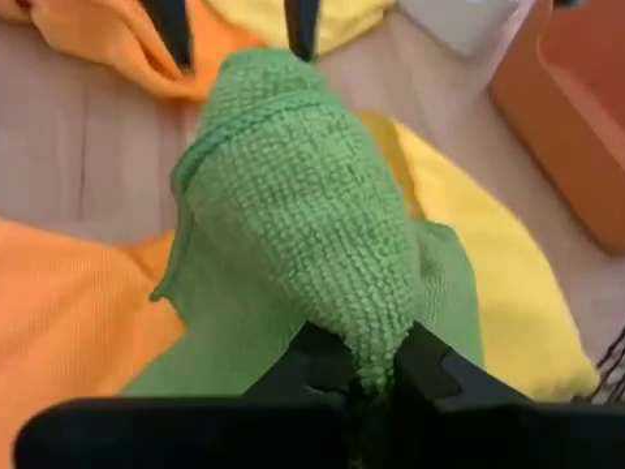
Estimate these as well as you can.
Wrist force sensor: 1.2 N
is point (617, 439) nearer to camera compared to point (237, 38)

Yes

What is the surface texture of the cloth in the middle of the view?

Fuzzy, with fine ribbed rows

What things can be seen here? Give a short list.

Green, orange and yellow cloths, a gripper, an orange-red container, a wooden surface

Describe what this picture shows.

A gripper is pinching a green cloth above a light wooden surface, with orange and yellow cloths lying around it.

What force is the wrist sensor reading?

1.2 N

